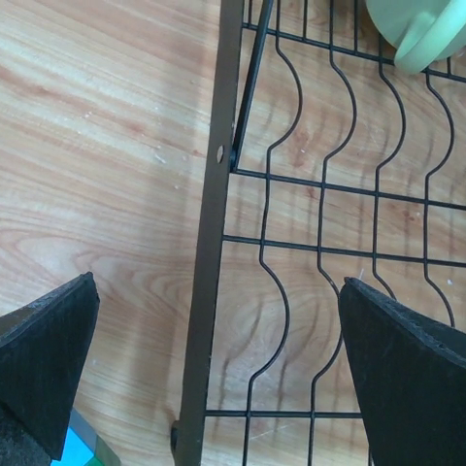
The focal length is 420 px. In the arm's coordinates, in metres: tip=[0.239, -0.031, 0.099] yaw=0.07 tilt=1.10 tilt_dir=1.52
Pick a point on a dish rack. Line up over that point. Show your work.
Dish rack: pixel (382, 199)
Where the gripper would land: (201, 291)
Error right in the image: about 0.132 m
Error up in the image: about 0.069 m
Image right, in the arm's axes = (cos(yaw), sin(yaw)) = (cos(0.07), sin(0.07)) = (0.998, 0.070)
Image up, in the arm's axes = (-sin(yaw), cos(yaw)) = (-0.070, 0.998)
Move = error right * image right + error up * image up = 0.132 * (0.998, 0.070) + 0.069 * (-0.070, 0.998) = (0.127, 0.078) m
New position = tip + move = (0.239, -0.031) + (0.127, 0.078) = (0.366, 0.047) m
Length of the move = sqrt(0.127^2 + 0.078^2) = 0.149 m
Lined up before moving (within 0.02 m)? 0.149 >= 0.02, so no
